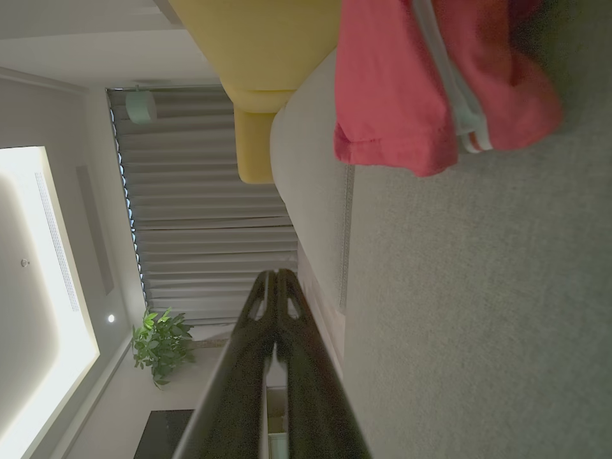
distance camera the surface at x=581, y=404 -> 0.12 m
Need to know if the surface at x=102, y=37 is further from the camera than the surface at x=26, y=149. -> nope
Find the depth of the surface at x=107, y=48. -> 1.73 m
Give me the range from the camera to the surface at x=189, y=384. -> 3.04 m
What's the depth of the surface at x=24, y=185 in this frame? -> 2.40 m
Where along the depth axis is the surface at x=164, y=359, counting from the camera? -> 3.15 m
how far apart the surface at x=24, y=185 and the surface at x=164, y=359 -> 2.10 m
